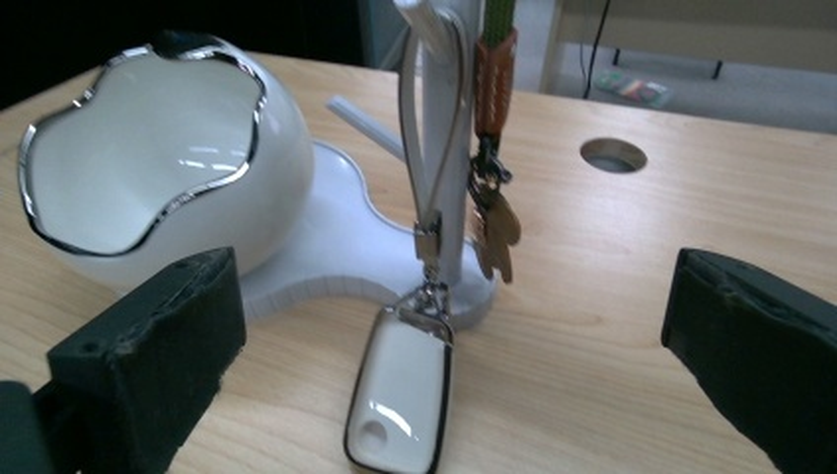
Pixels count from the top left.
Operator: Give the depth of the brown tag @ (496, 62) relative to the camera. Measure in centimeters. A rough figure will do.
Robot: 14cm
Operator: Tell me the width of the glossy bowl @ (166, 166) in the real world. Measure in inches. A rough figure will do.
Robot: 5in
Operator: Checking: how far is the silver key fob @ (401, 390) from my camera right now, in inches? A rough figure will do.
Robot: 7in
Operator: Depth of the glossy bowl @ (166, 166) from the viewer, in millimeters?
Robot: 253mm
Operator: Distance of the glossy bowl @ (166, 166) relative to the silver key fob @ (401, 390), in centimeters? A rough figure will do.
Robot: 19cm
